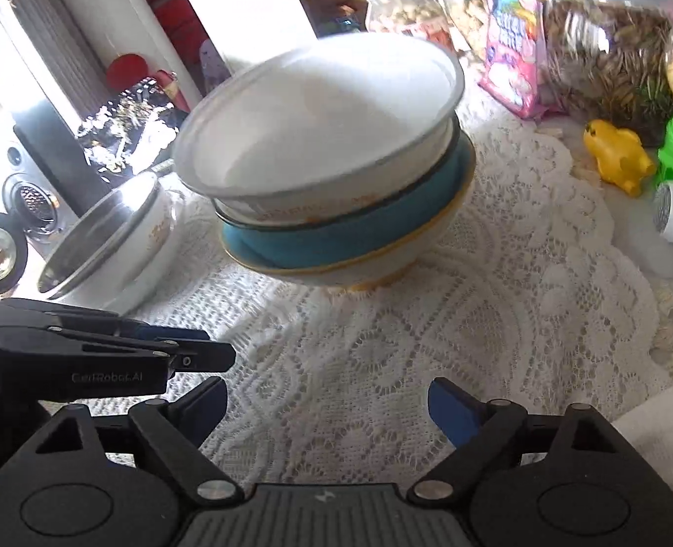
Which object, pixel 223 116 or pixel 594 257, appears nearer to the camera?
pixel 594 257

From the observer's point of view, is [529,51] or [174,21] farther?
[174,21]

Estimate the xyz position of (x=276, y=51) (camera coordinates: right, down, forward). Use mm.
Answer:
(-272, -1044, 1487)

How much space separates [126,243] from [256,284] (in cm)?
11.4

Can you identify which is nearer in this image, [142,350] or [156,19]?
[142,350]

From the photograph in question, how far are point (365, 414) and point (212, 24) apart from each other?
182.3 centimetres

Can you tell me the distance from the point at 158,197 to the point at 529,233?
29.0 cm

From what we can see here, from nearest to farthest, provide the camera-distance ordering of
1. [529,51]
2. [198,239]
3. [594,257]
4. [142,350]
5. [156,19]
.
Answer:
[142,350] → [594,257] → [529,51] → [198,239] → [156,19]

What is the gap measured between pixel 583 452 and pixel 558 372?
0.103 m

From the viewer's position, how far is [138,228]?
26.6 cm

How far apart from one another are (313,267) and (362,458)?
9.3 cm

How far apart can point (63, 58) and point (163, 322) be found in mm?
1650

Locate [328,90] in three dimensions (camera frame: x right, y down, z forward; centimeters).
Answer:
(-0.4, -11.5, 21.1)

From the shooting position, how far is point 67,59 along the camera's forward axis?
3.598 ft

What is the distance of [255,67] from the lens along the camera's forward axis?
8.12 inches

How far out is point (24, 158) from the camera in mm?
1313

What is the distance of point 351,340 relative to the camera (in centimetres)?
20.6

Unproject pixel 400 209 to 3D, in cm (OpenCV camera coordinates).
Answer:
(2.7, -2.7, 15.1)

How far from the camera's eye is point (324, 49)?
20.4 cm

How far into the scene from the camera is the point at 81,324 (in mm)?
179

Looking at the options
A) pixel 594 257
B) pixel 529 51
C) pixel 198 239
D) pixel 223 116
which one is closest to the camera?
pixel 594 257

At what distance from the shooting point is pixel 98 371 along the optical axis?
0.391ft

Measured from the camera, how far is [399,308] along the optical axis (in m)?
0.209
